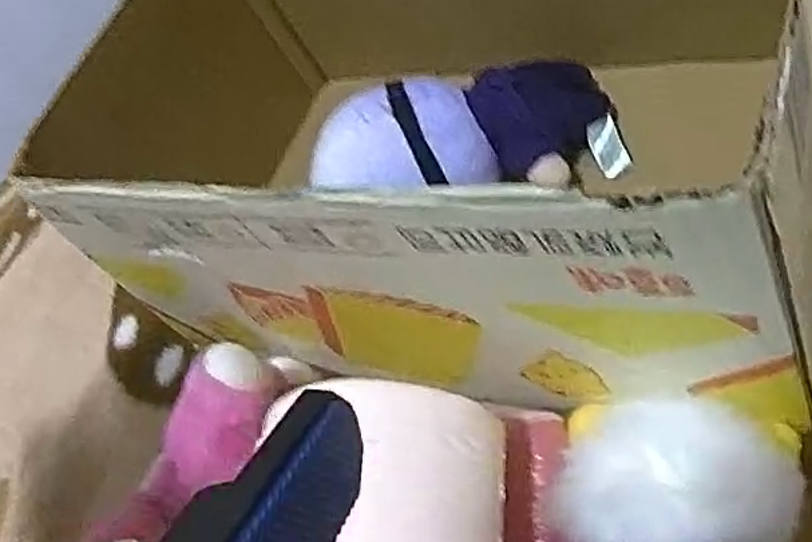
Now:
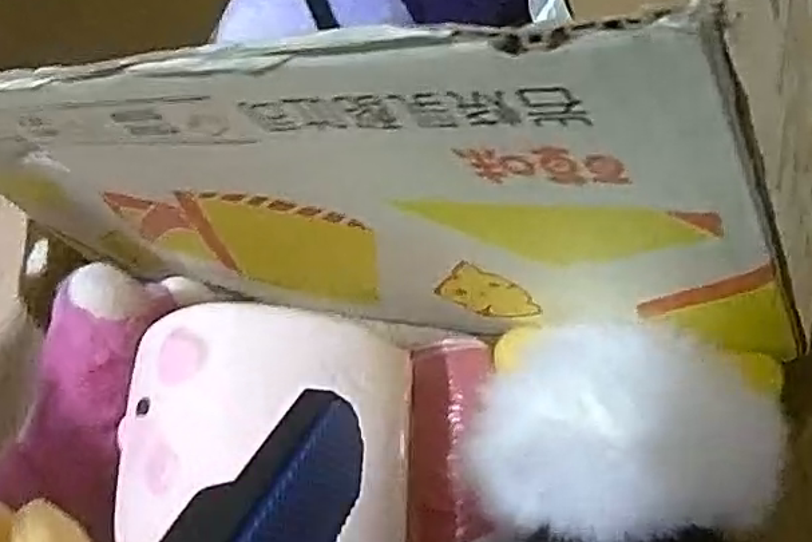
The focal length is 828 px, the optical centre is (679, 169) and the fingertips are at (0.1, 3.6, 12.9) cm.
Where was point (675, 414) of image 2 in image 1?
[719, 468]
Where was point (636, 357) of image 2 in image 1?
[688, 425]
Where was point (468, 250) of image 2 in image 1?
[559, 342]
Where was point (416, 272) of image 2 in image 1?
[509, 358]
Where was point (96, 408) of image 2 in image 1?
[225, 463]
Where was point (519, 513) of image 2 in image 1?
out of view
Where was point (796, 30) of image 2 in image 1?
out of view
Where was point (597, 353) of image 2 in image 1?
[658, 422]
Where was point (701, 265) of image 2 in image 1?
[741, 355]
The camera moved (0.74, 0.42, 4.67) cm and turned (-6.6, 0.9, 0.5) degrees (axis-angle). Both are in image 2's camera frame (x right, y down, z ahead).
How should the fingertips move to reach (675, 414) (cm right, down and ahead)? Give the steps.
In image 1: (719, 468)
Lens distortion: too large to triangulate
Depth: about 13.4 cm
Right of the camera = (x - centre x) * depth / focal length = (675 - 679) * 13.4 / 828 = -0.1 cm
Down from the camera = (y - centre y) * depth / focal length = (414 - 169) * 13.4 / 828 = 4.0 cm
Offset = (right, down, depth) - fingertips = (-0.1, 4.0, 13.4) - (0.1, 3.6, 12.9) = (-0.2, 0.4, 0.5) cm
Would closing now pinch that exact spot? yes
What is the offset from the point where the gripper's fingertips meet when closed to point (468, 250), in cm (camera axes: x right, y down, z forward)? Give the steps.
In image 1: (559, 342)
Lens distortion: small
With the camera's turn undone = (559, 342) rotated by (6.6, -0.9, -0.5) degrees = (549, 246)
Shift in x = 549 - 468 = 81 px
Pixels from centre = 549 - 679 = -130 px
Depth = (focal length * move right - pixels from centre * move ahead) / shift = (828 * 0.74 - (-130) * 4.67) / 81 = (612.72 - (-607.1)) / 81 = 1219.82 / 81 = 15.1 cm
Right of the camera = (x - centre x) * depth / focal length = (468 - 679) * 15.1 / 828 = -3.8 cm
Down from the camera = (y - centre y) * depth / focal length = (250 - 169) * 15.1 / 828 = 1.5 cm
Offset = (right, down, depth) - fingertips = (-3.8, 1.5, 15.1) - (0.1, 3.6, 12.9) = (-3.9, -2.1, 2.2) cm
Would closing now pinch that exact spot? no
